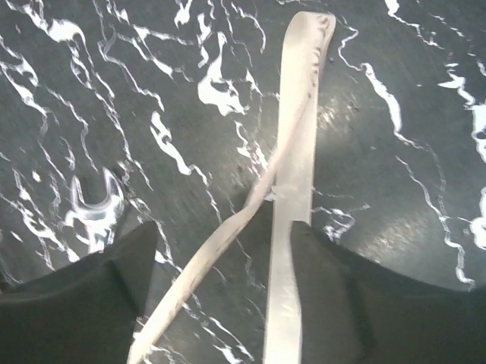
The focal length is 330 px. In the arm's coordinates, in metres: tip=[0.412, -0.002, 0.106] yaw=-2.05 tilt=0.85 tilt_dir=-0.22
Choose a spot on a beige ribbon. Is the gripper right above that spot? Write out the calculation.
Beige ribbon: at (308, 34)
Where the gripper would land: (258, 204)
Gap right in the picture ≈ 0.034 m
Gap up in the picture ≈ 0.115 m
Picture right, in the arm's axes = (cos(yaw), sin(yaw)) = (cos(-2.05), sin(-2.05)) = (-0.461, -0.887)
Picture up, in the arm's axes = (-sin(yaw), cos(yaw)) = (0.887, -0.461)
Move = gap right * picture right + gap up * picture up = 0.034 * (-0.461, -0.887) + 0.115 * (0.887, -0.461) = (0.086, -0.083) m
Goal = tip + move = (0.412, -0.002) + (0.086, -0.083) = (0.498, -0.085) m
Length of the move = sqrt(0.086^2 + (-0.083)^2) = 0.120 m
Lined up (within 0.02 m)? 0.120 >= 0.02, so no
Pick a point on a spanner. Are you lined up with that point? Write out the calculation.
Spanner: at (98, 215)
Where the gripper would land: (258, 204)
Gap right in the picture ≈ -0.129 m
Gap up in the picture ≈ -0.013 m
Picture right, in the arm's axes = (cos(yaw), sin(yaw)) = (cos(-2.05), sin(-2.05)) = (-0.461, -0.887)
Picture up, in the arm's axes = (-sin(yaw), cos(yaw)) = (0.887, -0.461)
Move = gap right * picture right + gap up * picture up = -0.129 * (-0.461, -0.887) + (-0.013) * (0.887, -0.461) = (0.048, 0.120) m
Goal = tip + move = (0.412, -0.002) + (0.048, 0.120) = (0.460, 0.118) m
Length of the move = sqrt(0.048^2 + 0.120^2) = 0.129 m
Lined up (within 0.02 m)? 0.129 >= 0.02, so no
